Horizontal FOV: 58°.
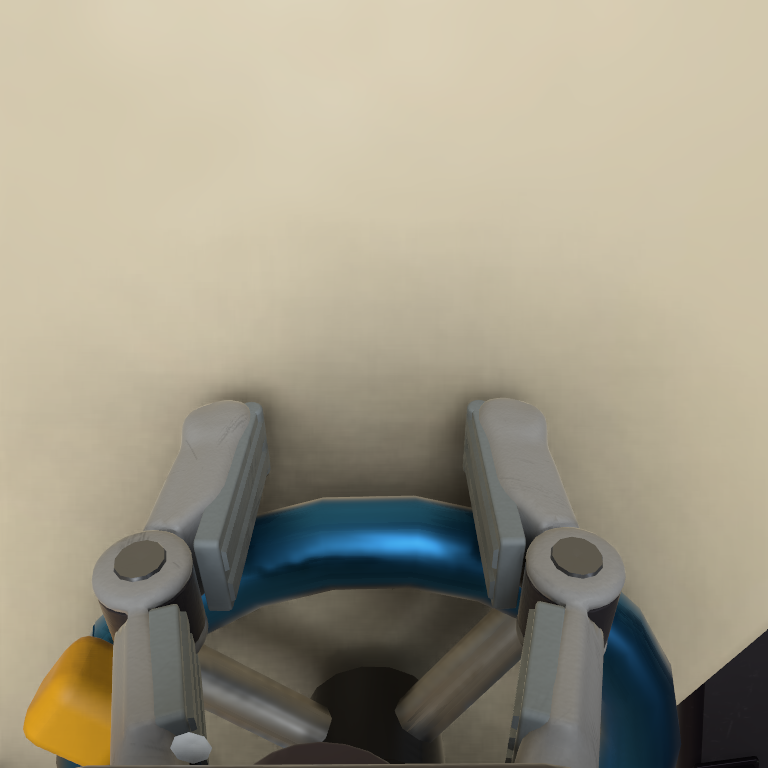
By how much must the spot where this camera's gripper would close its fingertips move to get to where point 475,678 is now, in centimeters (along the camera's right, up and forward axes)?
(2.1, -4.1, 1.1)

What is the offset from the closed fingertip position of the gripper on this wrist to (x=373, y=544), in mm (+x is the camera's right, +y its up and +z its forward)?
(2, -12, -4)

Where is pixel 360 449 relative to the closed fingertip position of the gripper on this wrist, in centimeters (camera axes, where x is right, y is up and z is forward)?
(-0.1, 0.2, 1.7)

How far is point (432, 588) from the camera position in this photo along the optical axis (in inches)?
4.68

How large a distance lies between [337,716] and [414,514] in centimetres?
5.2

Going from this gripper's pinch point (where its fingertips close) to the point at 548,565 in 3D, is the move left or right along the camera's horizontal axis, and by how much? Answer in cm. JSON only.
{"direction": "right", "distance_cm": 2.5}

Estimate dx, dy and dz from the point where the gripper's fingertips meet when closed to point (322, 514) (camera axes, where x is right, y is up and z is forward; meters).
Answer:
(-0.007, -0.008, -0.002)

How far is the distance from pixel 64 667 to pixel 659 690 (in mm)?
105

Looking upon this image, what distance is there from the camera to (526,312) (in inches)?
4.96

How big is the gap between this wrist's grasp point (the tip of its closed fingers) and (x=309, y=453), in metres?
0.02

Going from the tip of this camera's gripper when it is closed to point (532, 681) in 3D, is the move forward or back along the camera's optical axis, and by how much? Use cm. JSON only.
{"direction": "back", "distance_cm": 4.1}

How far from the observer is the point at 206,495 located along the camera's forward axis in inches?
4.02

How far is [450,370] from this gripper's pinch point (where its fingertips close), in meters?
0.03

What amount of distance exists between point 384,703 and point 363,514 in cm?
4.8

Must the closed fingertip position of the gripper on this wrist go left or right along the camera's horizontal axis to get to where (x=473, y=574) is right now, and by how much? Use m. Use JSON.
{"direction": "right", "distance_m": 0.018}

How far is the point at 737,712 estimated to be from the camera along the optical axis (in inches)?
41.38

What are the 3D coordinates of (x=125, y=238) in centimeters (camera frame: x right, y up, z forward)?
(-4.4, 2.5, 11.8)

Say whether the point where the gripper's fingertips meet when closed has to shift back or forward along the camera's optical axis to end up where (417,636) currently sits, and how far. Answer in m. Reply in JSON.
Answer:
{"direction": "forward", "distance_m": 0.037}

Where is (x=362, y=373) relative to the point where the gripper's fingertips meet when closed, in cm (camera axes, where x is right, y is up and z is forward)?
(-0.1, 1.7, 1.1)

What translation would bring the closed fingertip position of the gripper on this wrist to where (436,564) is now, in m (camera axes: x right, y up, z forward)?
(0.012, -0.015, -0.004)
